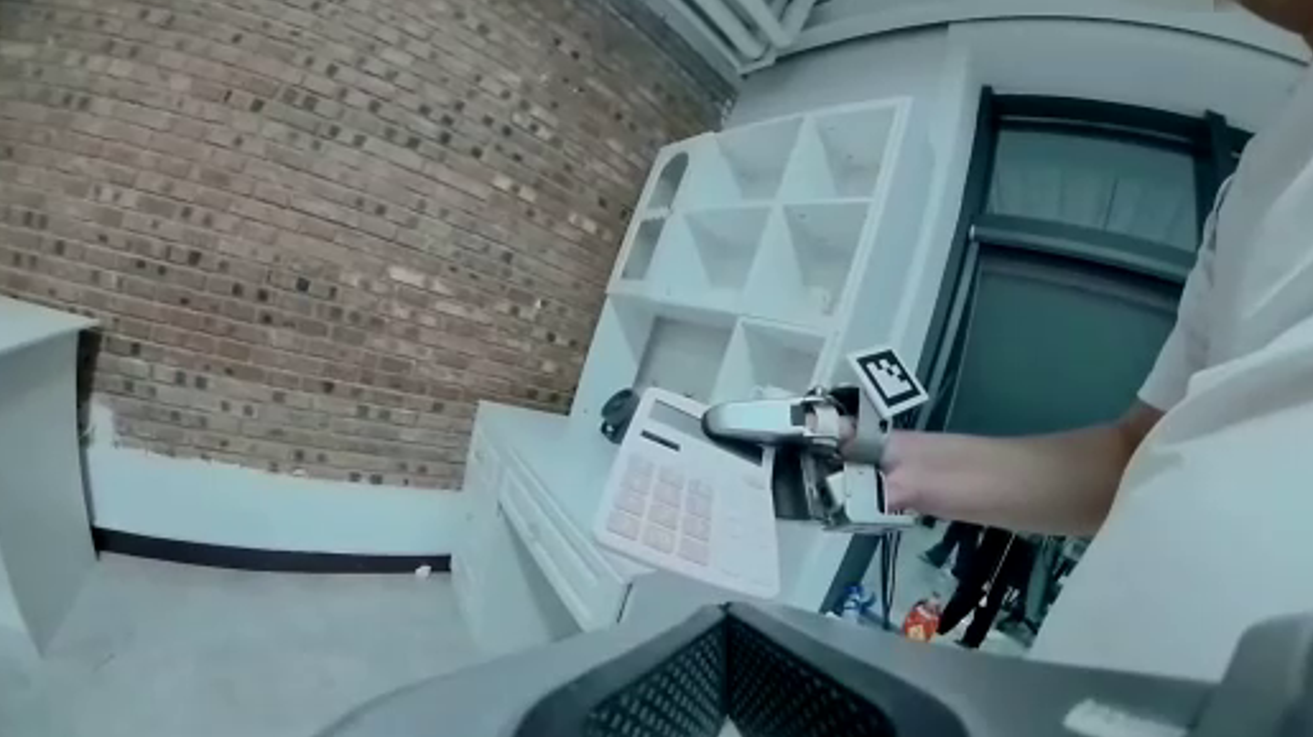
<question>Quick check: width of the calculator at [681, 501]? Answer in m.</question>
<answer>I'd say 0.122 m.</answer>
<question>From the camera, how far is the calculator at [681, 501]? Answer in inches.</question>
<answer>Roughly 9.8 in from the viewpoint.</answer>
